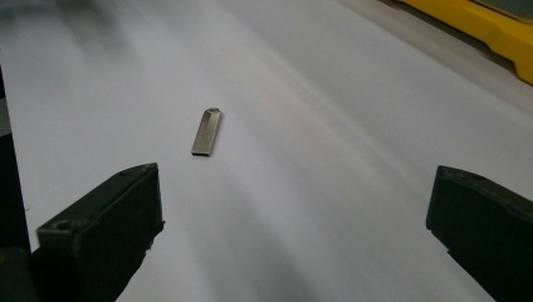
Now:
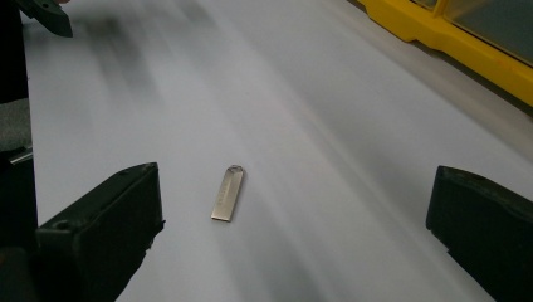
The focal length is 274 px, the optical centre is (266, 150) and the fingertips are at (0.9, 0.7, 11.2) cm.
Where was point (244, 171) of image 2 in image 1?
[221, 113]
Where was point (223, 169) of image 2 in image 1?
[201, 113]
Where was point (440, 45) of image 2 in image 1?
out of view
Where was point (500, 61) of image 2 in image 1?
[451, 0]
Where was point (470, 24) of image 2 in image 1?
out of view
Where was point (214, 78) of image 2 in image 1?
[188, 38]
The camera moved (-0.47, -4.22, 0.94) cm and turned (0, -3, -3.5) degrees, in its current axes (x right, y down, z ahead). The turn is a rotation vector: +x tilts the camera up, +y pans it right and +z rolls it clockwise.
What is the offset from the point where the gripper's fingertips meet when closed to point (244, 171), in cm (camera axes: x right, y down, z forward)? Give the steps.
In image 1: (221, 113)
Lens distortion: small
With the camera's turn undone = (221, 113) rotated by (0, 3, 3.5) degrees = (238, 111)
Disparity in y = 111 - 171 = -60 px
Pixels from centre = 111 - 150 = -39 px
Depth = (focal length * move down - pixels from centre * move ahead) / disparity = (274 * (-4.22) - (-39) * 0.94) / (-60) = (-1156.28 - (-36.66)) / (-60) = -1119.62 / (-60) = 18.7 cm
Right of the camera = (x - centre x) * depth / focal length = (244 - 266) * 18.7 / 274 = -1.5 cm
Down from the camera = (y - centre y) * depth / focal length = (171 - 150) * 18.7 / 274 = 1.4 cm
From the fingertips = (right, down, depth) - fingertips = (-1.5, 1.4, 18.7) - (0.9, 0.7, 11.2) = (-2.4, 0.7, 7.5) cm
Between the fingers? no
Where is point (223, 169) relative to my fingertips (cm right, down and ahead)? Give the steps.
In image 1: (201, 113)
Lens distortion: small
With the camera's turn undone = (201, 113) rotated by (0, 3, 3.5) degrees = (218, 110)
Disparity in y = 110 - 169 = -59 px
Pixels from centre = 110 - 150 = -40 px
Depth = (focal length * move down - pixels from centre * move ahead) / disparity = (274 * (-4.22) - (-40) * 0.94) / (-59) = (-1156.28 - (-37.6)) / (-59) = -1118.68 / (-59) = 19.0 cm
Right of the camera = (x - centre x) * depth / focal length = (223 - 266) * 19.0 / 274 = -3.0 cm
Down from the camera = (y - centre y) * depth / focal length = (169 - 150) * 19.0 / 274 = 1.3 cm
From the fingertips = (right, down, depth) - fingertips = (-3.0, 1.3, 19.0) - (0.9, 0.7, 11.2) = (-3.9, 0.6, 7.8) cm
Between the fingers? no
